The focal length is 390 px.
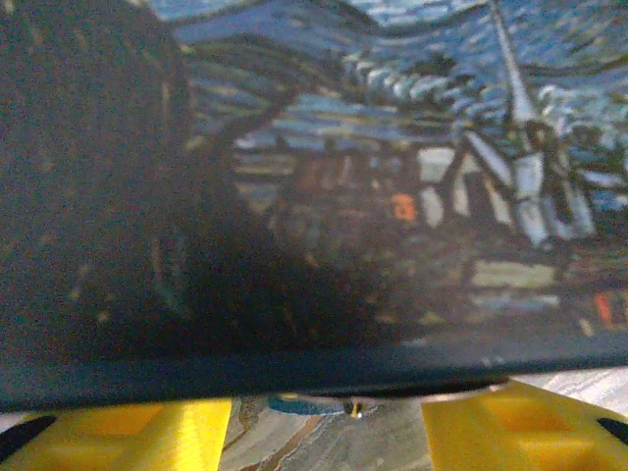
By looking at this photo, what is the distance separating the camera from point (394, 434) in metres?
0.099

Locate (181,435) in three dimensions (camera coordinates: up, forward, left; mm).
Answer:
(-34, 65, 23)

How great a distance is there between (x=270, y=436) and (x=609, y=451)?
0.226 ft

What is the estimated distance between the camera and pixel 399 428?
9.9 centimetres

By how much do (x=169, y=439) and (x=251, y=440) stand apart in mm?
38

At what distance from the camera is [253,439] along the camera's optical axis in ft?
0.306

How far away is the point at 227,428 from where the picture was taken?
3.61 inches

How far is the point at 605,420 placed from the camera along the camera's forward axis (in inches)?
2.42

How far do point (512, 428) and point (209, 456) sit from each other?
60 mm

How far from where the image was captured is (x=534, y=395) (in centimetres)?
6.9

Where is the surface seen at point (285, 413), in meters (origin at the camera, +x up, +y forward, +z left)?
(-0.044, 0.095, 0.008)

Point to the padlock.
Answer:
[296, 402]

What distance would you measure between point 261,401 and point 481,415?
54mm

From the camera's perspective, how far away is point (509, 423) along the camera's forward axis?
70 millimetres

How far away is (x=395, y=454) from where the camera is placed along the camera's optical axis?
9.7 centimetres
